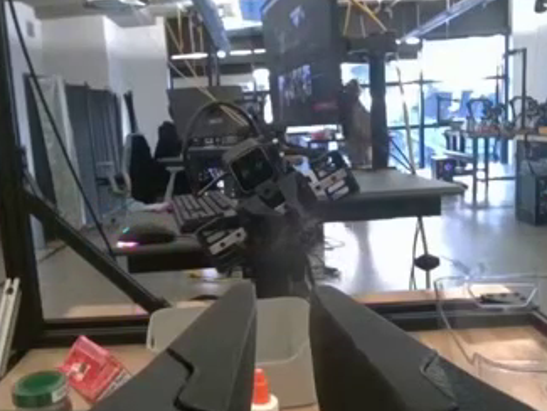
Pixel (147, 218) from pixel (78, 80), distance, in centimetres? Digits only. 433.7
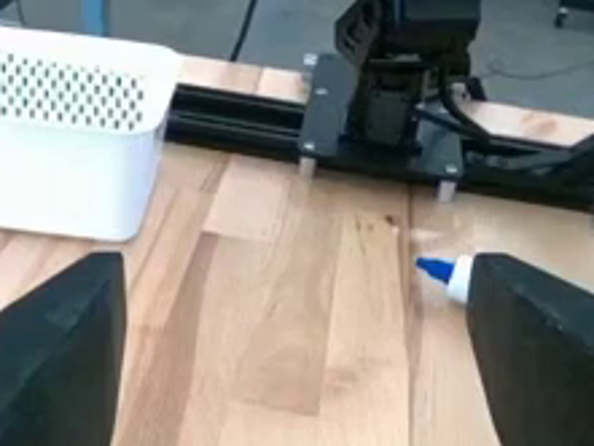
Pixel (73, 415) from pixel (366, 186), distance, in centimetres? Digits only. 59.2
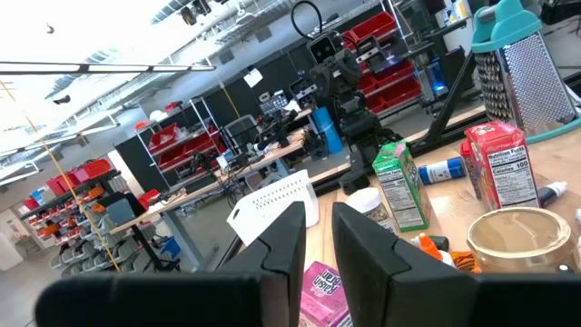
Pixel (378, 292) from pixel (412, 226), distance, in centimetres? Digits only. 41.6
